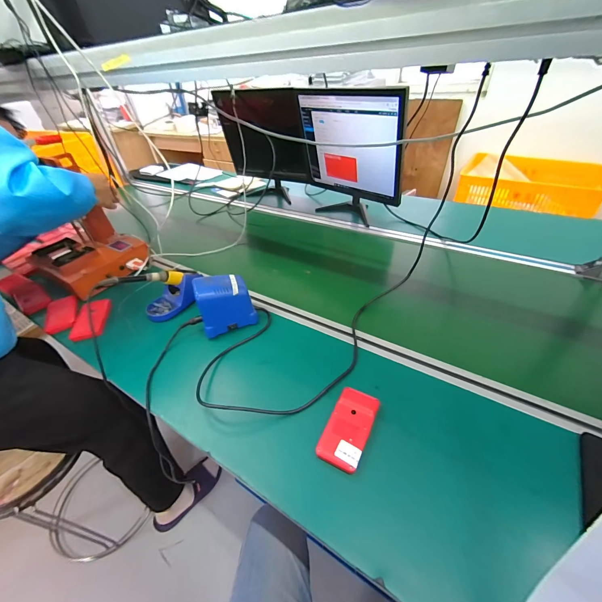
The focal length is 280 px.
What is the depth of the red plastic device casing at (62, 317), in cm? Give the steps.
Endpoints: (60, 298), (60, 332)
Actual size ~ 8.4 cm
Size in the image = 332 - 298 = 34 px
Depth = focal length * actual size / size in the image = 280 * 8.4 / 34 = 69.2 cm
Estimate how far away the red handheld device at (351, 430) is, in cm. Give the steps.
Endpoints: (362, 392), (333, 466)
Actual size ~ 12.3 cm
Size in the image = sqrt((362 - 333)**2 + (466 - 392)**2) = 79 px
Depth = focal length * actual size / size in the image = 280 * 12.3 / 79 = 43.6 cm
